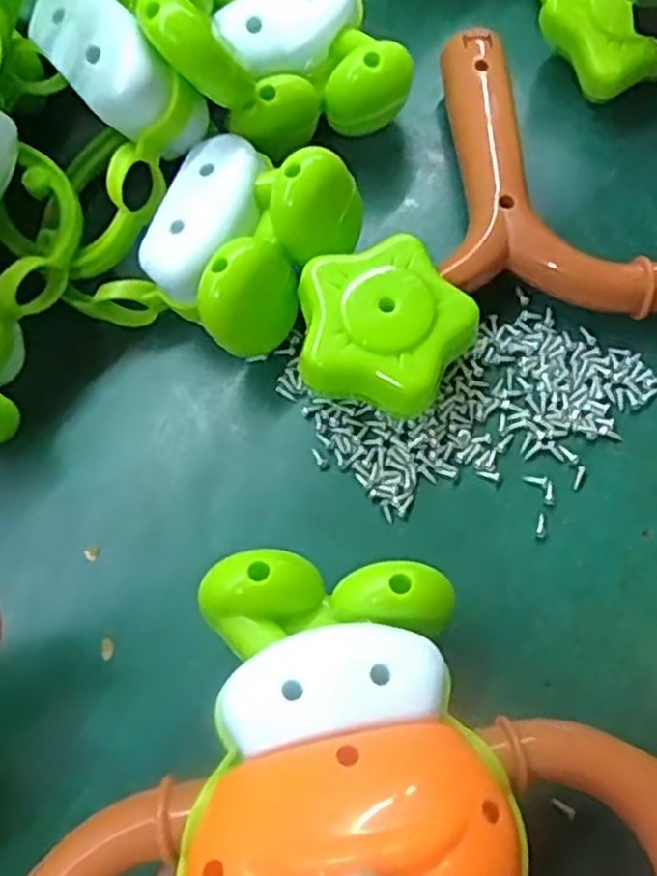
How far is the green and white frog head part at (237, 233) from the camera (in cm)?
30.7
